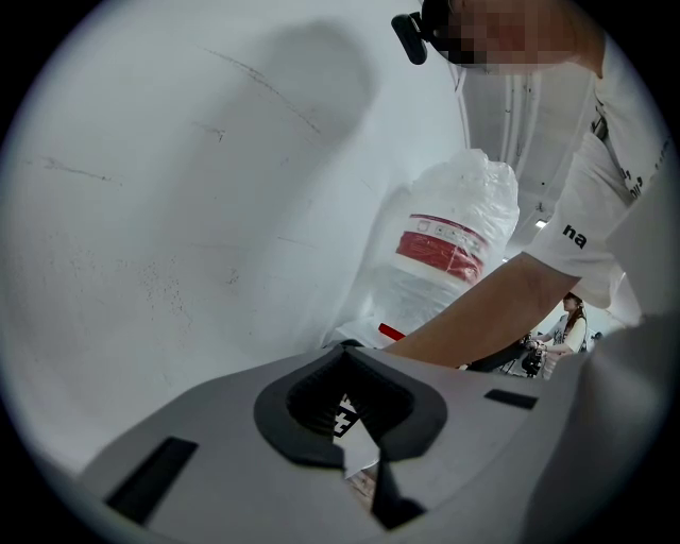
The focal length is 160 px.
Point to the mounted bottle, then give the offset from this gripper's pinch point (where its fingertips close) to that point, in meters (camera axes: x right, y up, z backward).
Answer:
(446, 250), offset (0.184, 0.090, -0.148)

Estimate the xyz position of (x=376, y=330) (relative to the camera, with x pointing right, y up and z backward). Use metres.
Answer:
(0.091, -0.152, -0.384)

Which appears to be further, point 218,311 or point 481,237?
point 481,237

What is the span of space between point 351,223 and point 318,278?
0.121 meters

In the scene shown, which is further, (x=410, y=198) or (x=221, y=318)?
(x=410, y=198)

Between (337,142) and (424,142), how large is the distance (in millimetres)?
383

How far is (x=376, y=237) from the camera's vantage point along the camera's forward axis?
37.6cm

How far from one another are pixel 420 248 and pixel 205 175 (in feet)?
1.110

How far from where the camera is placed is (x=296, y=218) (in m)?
0.214

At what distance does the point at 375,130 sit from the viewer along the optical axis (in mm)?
246

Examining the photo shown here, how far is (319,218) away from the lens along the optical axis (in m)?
0.241

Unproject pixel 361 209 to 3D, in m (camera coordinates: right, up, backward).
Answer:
(0.042, 0.120, -0.302)

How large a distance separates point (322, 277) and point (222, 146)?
0.243m

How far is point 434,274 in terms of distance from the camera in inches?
10.50

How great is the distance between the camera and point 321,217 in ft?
0.795

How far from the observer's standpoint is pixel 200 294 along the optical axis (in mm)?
154

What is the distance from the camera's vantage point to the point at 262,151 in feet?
0.484

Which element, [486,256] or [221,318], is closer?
[221,318]
